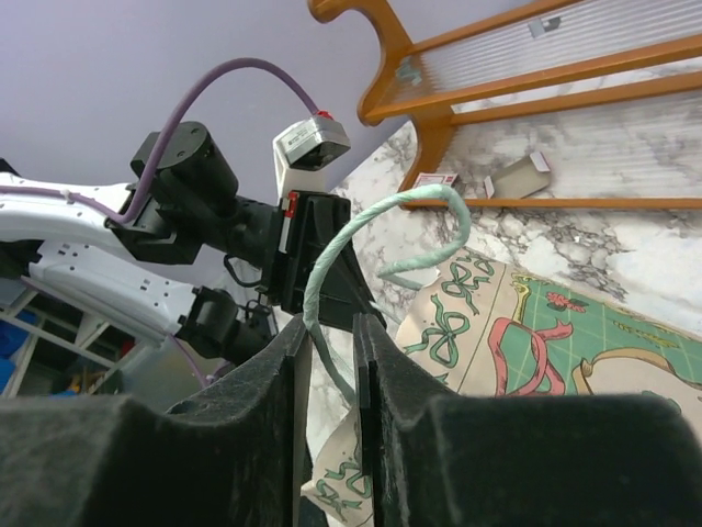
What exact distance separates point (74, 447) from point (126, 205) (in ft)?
1.45

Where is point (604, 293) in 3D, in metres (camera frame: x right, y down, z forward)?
(0.243, 0.027, 0.414)

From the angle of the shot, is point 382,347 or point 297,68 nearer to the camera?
point 382,347

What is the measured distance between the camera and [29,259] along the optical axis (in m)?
0.52

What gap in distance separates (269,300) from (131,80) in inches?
21.03

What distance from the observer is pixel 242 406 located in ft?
0.23

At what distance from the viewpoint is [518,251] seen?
50.3 cm

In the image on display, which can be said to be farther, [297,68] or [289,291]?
[297,68]

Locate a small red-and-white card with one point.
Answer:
(439, 179)

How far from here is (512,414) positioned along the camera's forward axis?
3.3cm

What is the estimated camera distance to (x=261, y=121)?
2.558 ft

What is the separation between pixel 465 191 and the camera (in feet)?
2.01

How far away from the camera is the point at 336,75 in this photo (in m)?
0.77

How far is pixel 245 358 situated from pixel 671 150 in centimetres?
60.3

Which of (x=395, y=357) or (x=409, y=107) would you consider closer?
(x=395, y=357)

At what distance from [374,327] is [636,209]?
43.5 centimetres

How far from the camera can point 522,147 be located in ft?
1.95

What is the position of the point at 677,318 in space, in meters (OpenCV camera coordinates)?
(0.277, 0.046, 0.365)
